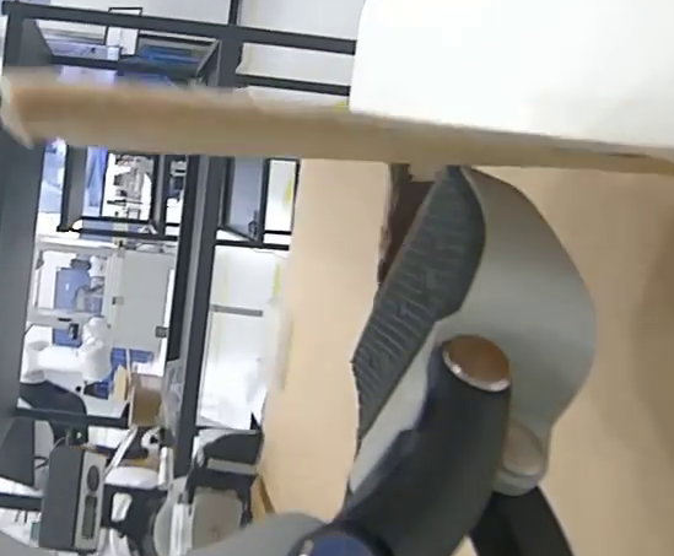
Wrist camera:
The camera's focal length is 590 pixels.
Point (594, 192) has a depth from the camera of 14.7 inches.
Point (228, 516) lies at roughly 17.6 inches from the camera.
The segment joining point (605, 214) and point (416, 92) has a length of 10.7 inches.
